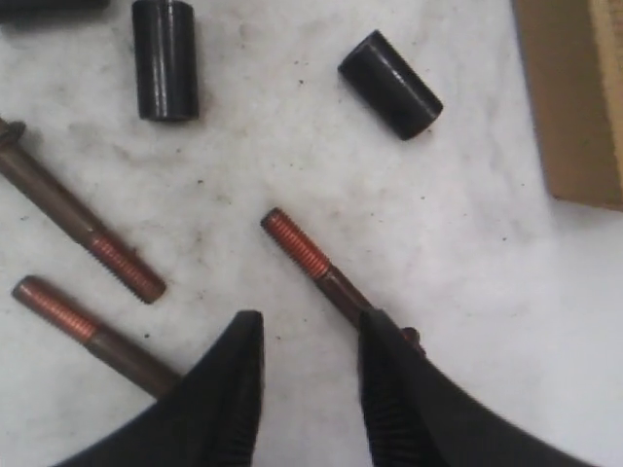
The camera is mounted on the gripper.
Tell me the distance from the viewpoint to the bolt @ (x=312, y=257). Roughly is fine. Answer: 159 mm
How far does the surface at (x=410, y=216) lie from the point of view of this shot? Roughly is fine. Answer: 172 mm
How far does the surface at (x=114, y=174) lie from the point of view of this shot? Roughly is fine. Answer: 153 mm
What's the depth to the surface at (x=161, y=249)? Roughly is fine. Answer: 158 mm
